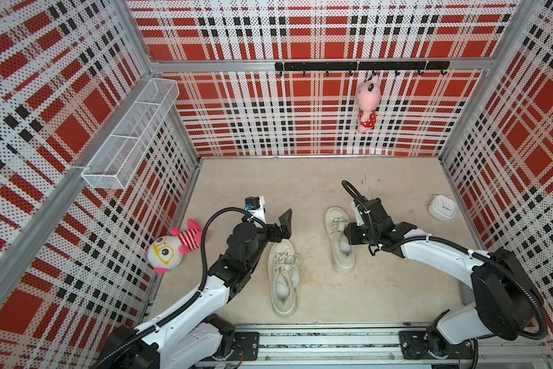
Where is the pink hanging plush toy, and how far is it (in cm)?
(368, 96), 92.7 cm
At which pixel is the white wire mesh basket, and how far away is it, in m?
(113, 167), 0.696 m
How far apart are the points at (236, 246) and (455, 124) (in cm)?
104.3
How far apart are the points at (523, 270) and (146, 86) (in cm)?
109.8
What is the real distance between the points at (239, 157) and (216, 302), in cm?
83.0
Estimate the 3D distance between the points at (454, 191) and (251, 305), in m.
0.965
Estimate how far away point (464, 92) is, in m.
1.017
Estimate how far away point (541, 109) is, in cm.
75.3
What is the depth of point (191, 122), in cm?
112.8
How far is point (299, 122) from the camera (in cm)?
114.8
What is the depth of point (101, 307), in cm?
71.0
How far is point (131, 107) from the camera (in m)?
0.786
